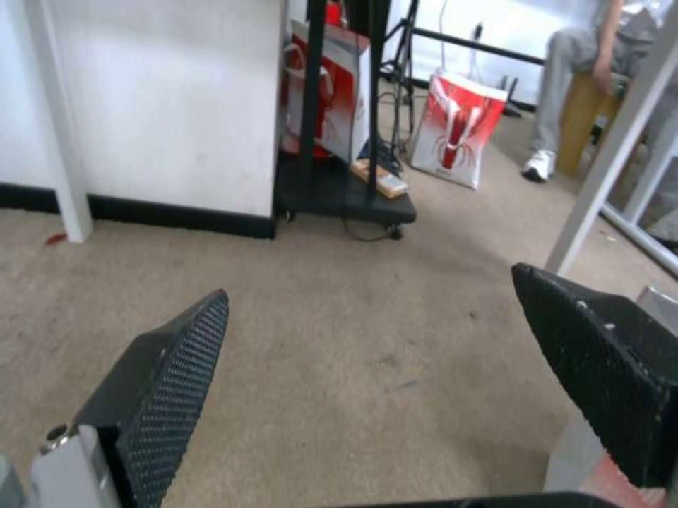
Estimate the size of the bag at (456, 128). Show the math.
Actual size: about 27.5 cm
Endpoints: (421, 117), (488, 139)
Apparent size = sqrt((488 - 421)^2 + (139 - 117)^2) = 71 px
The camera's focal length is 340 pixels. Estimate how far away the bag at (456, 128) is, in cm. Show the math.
Depth = focal length * actual size / apparent size = 340 * 27.5 / 71 = 131.7 cm
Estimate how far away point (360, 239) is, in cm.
101.3
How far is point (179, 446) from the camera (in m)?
0.09
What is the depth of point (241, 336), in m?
0.68
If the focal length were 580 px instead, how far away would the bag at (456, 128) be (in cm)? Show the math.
Depth = focal length * actual size / apparent size = 580 * 27.5 / 71 = 224.6 cm
